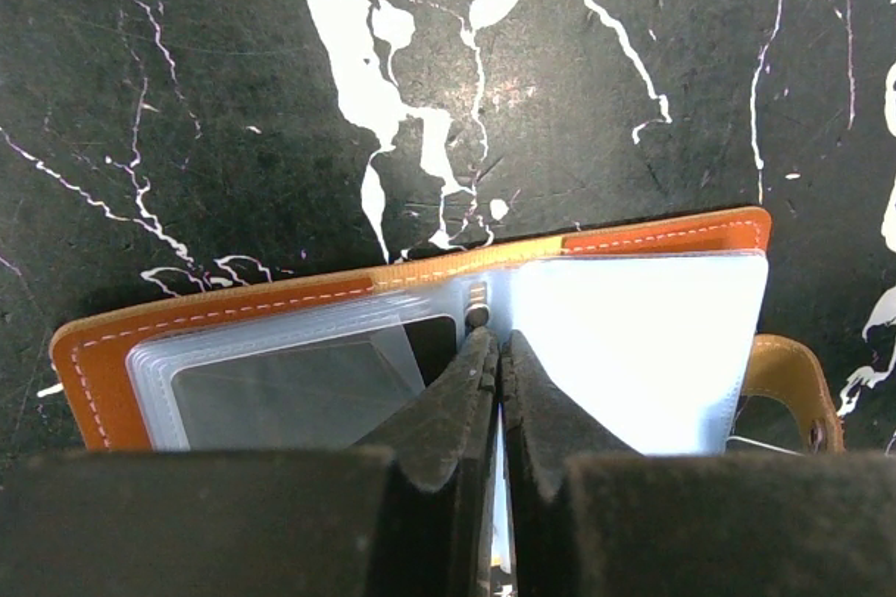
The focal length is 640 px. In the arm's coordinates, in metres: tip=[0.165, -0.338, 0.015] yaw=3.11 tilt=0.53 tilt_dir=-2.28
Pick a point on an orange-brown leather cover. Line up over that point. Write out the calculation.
Orange-brown leather cover: at (90, 344)
Spot straight below the gripper: (492, 333)
Gap right in the image ~ -0.081 m
Gap up in the image ~ 0.015 m
Image right, in the arm's axes = (cos(yaw), sin(yaw)) = (cos(3.11), sin(3.11)) = (-1.000, 0.032)
Image up, in the arm's axes = (-sin(yaw), cos(yaw)) = (-0.032, -1.000)
Move = gap right * image right + gap up * image up = -0.081 * (-1.000, 0.032) + 0.015 * (-0.032, -1.000) = (0.081, -0.018) m
New position = tip + move = (0.165, -0.338) + (0.081, -0.018) = (0.246, -0.356) m
Length of the move = sqrt(0.081**2 + (-0.018)**2) = 0.083 m
Lined up before the move (within 0.02 m)? 0.083 >= 0.02, so no
